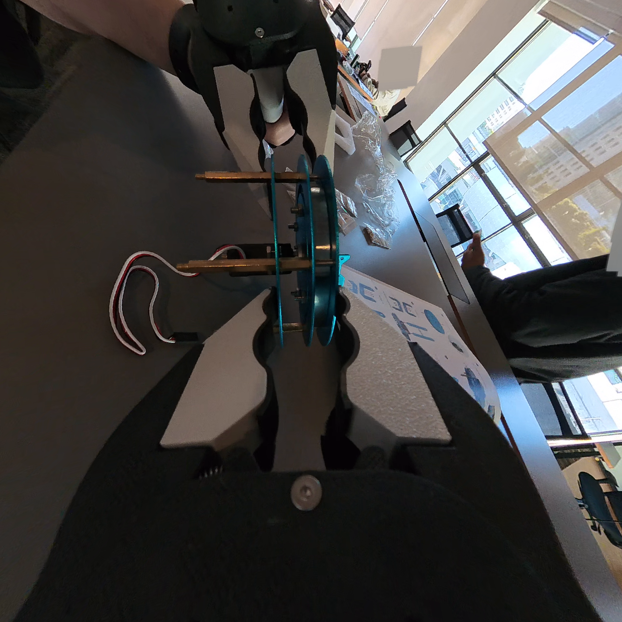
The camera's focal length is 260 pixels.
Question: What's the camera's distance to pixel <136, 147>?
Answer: 22 centimetres

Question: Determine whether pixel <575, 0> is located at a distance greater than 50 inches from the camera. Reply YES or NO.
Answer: YES

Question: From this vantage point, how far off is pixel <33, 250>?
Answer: 14 centimetres

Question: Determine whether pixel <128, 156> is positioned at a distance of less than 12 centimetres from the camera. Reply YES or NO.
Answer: NO

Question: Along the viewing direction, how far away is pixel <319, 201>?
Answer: 12 centimetres

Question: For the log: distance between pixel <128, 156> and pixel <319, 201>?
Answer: 18 centimetres

